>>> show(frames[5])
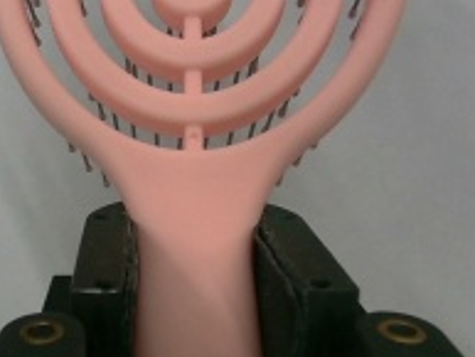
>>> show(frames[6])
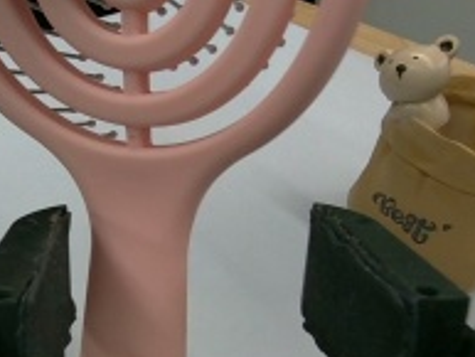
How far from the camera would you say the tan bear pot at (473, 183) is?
About 23.5 centimetres.

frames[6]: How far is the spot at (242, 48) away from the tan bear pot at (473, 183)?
That's roughly 16.6 centimetres.

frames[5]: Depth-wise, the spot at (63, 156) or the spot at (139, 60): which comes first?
The spot at (139, 60) is nearer the lens.

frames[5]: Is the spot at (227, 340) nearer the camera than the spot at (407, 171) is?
Yes.

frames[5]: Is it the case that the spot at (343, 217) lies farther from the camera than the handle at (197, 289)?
Yes.

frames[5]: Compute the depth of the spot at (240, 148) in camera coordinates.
Maybe 8.0 centimetres.

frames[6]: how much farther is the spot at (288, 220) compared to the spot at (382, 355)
Just about 22.7 centimetres.

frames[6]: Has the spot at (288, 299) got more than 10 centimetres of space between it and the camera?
Yes.

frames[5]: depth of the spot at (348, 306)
6.9 centimetres, roughly.

